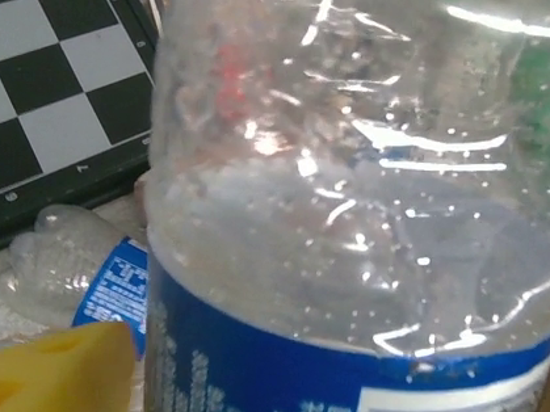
> Robot, how far forward along the gripper's pointing direction is the checkerboard @ <21, 36> from your fingertips? I need it in inches. Just the number.
9.8
> Give the straight-line distance between the blue-capped bottle @ <385, 267> and the tool tip. I need it in inches. Just the number.
1.4
> Move the end effector until it points at the checkerboard @ <21, 36> — how far in each direction, sideways and vertical? I need it in inches.
left: 7.4; up: 0.1
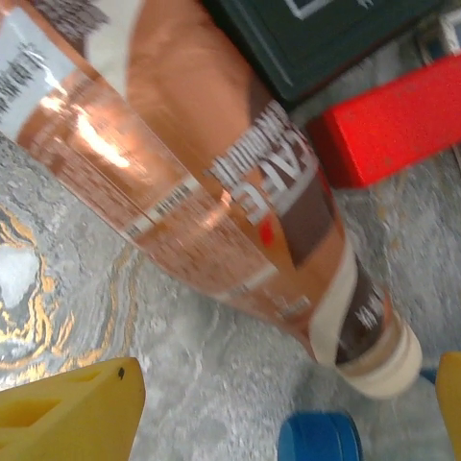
> Robot, how far forward along the gripper's pointing direction is the blue cap @ <314, 436> from your fingertips? I need it in inches. Just the number.
0.7
> Move the end effector until it points at the blue cap @ <314, 436> — how far in each direction, sideways and vertical? I need it in inches.
right: 0.3; down: 1.9
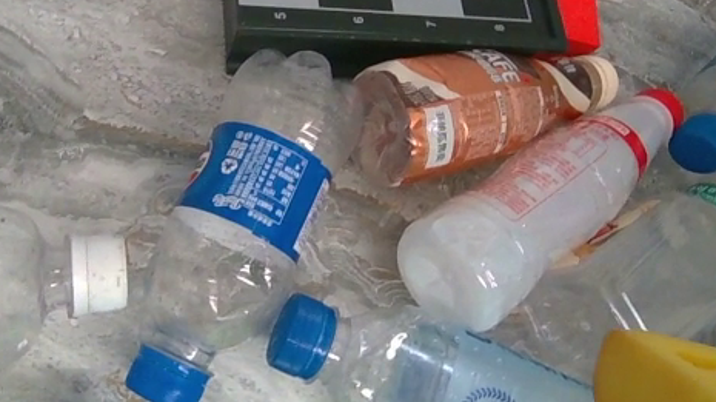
> Robot, how far forward along the gripper's pointing direction is the brownish-orange bottle @ <447, 113> from your fingertips? I need it in inches. Just the number.
7.0
